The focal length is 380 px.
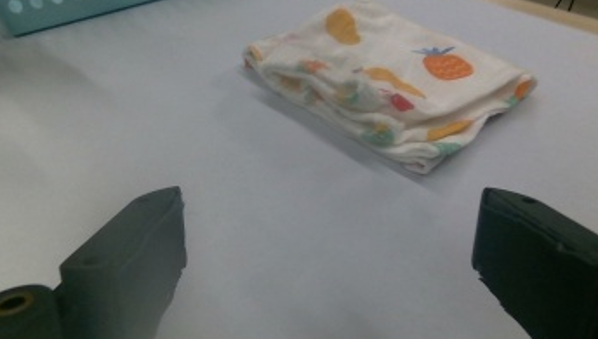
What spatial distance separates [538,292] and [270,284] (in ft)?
0.316

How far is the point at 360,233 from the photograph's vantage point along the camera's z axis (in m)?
0.167

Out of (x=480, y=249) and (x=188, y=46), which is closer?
(x=480, y=249)

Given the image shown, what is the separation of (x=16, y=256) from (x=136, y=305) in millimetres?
127

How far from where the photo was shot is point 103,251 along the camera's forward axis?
2.64 inches

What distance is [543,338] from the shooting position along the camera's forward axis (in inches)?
2.97

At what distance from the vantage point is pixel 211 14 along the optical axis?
340 millimetres

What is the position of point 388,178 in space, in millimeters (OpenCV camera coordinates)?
(45, 5, 192)

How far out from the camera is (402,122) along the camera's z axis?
8.12 inches

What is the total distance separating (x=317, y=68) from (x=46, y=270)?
16.0 cm

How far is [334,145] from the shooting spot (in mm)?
211

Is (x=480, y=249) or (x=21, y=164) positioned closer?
(x=480, y=249)

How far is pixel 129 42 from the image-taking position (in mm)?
300

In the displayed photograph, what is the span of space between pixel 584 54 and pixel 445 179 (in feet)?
0.644

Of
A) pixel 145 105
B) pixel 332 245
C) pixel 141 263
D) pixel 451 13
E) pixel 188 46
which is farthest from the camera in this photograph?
pixel 451 13

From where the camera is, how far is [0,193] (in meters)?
0.182

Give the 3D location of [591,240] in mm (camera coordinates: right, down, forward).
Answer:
(55, 14, 71)

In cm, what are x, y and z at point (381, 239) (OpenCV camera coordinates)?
(3.6, 3.1, 16.5)

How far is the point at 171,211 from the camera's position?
3.39 inches

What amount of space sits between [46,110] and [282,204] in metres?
0.168

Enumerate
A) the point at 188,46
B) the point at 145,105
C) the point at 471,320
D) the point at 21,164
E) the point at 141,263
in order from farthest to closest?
1. the point at 188,46
2. the point at 145,105
3. the point at 21,164
4. the point at 471,320
5. the point at 141,263

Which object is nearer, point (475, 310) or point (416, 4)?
point (475, 310)
